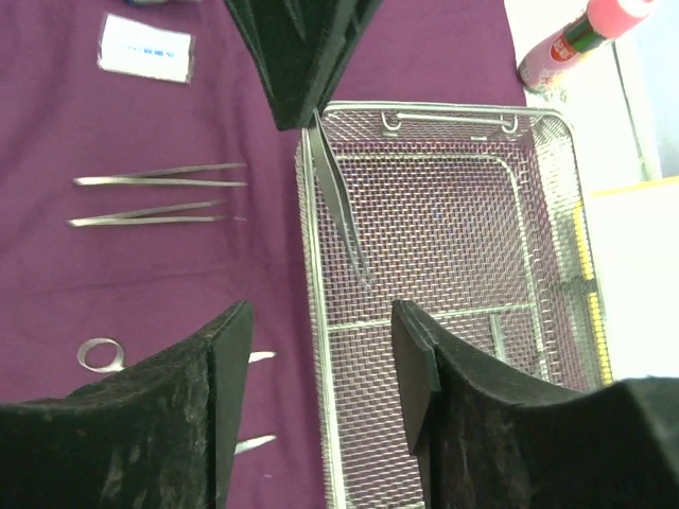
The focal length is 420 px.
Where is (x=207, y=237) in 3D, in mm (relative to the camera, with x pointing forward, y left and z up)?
(338, 109, 16)

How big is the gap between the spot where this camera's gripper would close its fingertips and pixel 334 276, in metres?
0.210

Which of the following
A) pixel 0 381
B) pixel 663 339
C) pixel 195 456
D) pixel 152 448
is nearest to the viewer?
pixel 152 448

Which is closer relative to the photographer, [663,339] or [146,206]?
[146,206]

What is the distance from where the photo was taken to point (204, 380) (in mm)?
93

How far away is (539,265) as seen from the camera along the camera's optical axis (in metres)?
0.413

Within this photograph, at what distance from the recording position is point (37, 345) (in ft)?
0.980

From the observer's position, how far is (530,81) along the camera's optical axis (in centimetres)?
43.3

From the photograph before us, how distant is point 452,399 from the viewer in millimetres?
76

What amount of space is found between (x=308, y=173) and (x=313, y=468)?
232 millimetres

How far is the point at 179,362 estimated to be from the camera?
90mm

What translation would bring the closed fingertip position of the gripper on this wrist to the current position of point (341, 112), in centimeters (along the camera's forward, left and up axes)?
(17.0, -0.6, 12.8)

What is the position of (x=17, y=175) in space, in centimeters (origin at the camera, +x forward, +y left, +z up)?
(31.0, 24.4, 6.1)

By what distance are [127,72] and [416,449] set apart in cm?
36.4

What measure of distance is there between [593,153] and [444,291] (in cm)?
25.0

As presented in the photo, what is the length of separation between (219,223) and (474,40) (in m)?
0.328

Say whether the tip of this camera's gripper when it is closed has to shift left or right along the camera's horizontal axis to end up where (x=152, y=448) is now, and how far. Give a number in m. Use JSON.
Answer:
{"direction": "left", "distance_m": 0.024}

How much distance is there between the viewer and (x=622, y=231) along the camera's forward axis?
391 mm

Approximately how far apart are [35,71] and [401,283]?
342 millimetres

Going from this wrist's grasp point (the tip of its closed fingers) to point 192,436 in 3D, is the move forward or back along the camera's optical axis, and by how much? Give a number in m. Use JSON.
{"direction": "back", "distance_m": 0.064}

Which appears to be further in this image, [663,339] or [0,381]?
[663,339]

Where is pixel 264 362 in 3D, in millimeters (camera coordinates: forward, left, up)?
(336, 62, -85)

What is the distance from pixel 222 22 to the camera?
368 mm

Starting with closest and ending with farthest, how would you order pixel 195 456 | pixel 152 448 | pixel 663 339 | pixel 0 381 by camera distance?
pixel 152 448
pixel 195 456
pixel 0 381
pixel 663 339

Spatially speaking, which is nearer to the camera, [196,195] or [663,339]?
[196,195]

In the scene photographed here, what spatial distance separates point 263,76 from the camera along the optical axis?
0.533 ft

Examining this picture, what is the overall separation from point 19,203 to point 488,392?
0.363m
